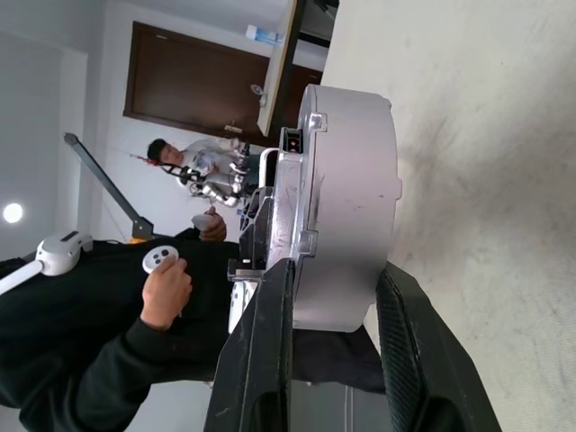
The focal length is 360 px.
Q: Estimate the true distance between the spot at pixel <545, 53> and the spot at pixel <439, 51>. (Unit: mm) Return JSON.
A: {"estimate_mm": 88}
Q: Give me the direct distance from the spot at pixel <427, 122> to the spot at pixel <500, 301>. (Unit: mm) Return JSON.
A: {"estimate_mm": 126}
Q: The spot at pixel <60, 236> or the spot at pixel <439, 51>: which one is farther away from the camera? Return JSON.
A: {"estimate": "spot at pixel <60, 236>"}
